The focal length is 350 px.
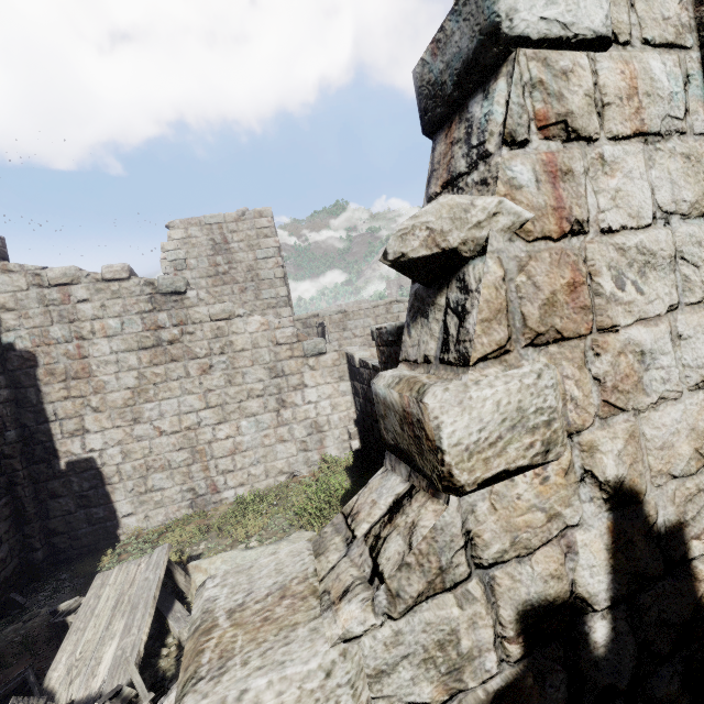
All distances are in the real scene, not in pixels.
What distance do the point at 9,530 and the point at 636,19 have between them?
12.7 meters

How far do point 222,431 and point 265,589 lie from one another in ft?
29.0

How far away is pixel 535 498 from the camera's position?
167 cm

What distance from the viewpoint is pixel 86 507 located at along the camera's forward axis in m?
9.03

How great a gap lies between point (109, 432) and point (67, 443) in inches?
37.2

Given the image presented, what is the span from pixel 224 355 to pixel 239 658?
9193 millimetres

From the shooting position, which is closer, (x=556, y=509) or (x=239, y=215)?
(x=556, y=509)

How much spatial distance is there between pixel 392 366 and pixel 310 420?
499 cm

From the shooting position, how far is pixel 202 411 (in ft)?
32.0

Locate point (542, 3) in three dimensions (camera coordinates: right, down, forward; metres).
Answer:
(0.88, -1.61, 1.63)

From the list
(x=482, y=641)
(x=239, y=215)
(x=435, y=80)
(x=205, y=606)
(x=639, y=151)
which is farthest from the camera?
(x=239, y=215)

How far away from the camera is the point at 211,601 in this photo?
173 centimetres

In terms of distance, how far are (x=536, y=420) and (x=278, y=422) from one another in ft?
30.9

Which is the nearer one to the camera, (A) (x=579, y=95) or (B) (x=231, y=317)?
(A) (x=579, y=95)

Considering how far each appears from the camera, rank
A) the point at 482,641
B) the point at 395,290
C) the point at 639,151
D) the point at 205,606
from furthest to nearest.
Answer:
the point at 395,290, the point at 639,151, the point at 205,606, the point at 482,641

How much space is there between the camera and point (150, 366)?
30.9 feet

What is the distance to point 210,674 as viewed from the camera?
4.42 ft

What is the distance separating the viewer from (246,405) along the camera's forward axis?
33.2ft

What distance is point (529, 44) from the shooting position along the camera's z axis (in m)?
1.65

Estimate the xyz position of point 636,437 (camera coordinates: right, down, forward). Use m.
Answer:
(1.51, 0.45, 1.87)

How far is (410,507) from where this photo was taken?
1699mm

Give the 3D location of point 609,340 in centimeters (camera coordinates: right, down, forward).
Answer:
(133, -6, 181)
